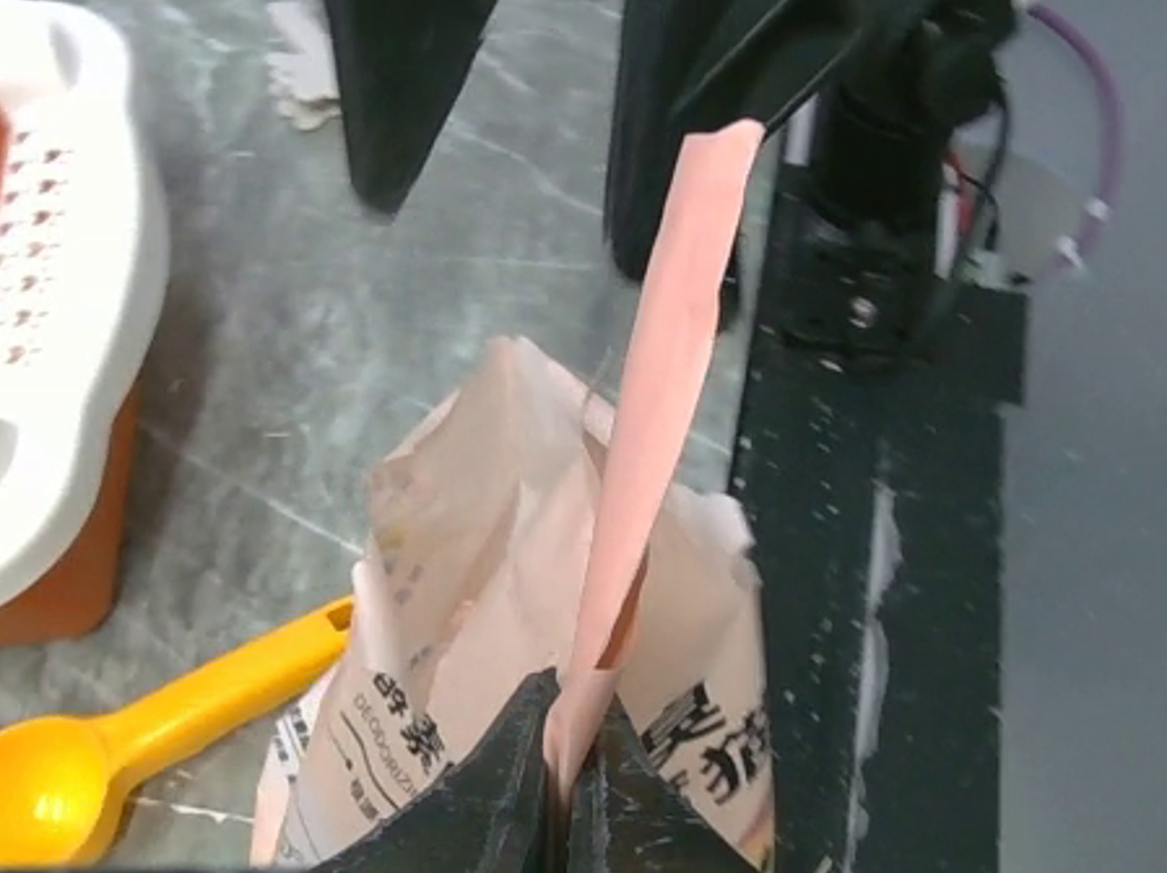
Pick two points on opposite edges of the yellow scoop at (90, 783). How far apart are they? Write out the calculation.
Physical size ≈ 4.6 cm
Edge pixels: (65, 717), (110, 836)
Size in the image = √((110 − 65)² + (836 − 717)²) = 127 px
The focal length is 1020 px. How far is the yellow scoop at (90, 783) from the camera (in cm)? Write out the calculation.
Distance = focal length × physical size / size in the image = 1020 × 4.6 / 127 = 36.9 cm
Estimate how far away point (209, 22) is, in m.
0.586
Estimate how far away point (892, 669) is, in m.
0.404
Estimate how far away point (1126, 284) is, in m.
0.485
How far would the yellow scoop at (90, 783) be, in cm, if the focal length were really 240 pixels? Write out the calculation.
Distance = focal length × physical size / size in the image = 240 × 4.6 / 127 = 8.7 cm
